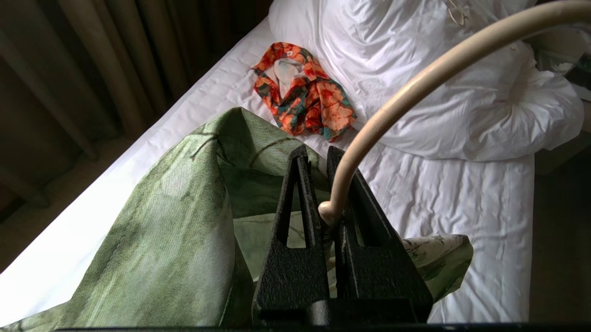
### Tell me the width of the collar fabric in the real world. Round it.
9 inches.

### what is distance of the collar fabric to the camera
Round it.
37 inches.

